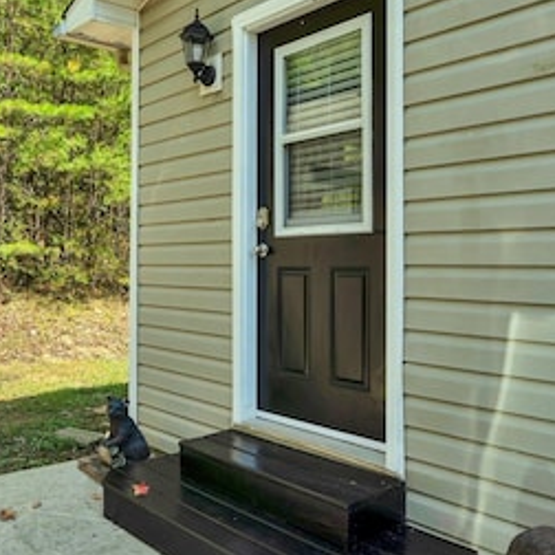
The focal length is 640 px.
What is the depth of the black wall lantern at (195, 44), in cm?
335.9
